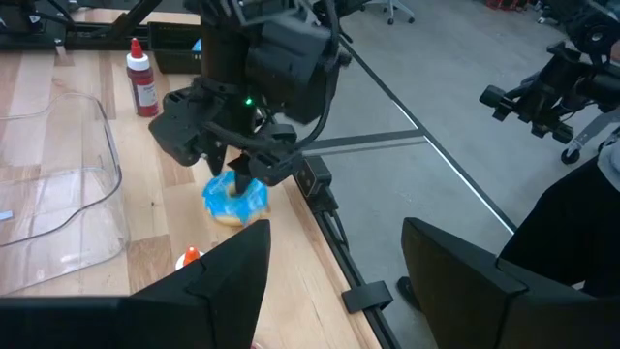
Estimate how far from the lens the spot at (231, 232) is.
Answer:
around 39.9cm
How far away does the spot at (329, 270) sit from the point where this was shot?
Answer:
around 39.5cm
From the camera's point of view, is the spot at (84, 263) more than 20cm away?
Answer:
yep
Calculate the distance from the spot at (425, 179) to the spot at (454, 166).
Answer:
around 30.0cm
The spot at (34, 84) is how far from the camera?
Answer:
around 49.7cm
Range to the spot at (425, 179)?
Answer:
around 191.3cm
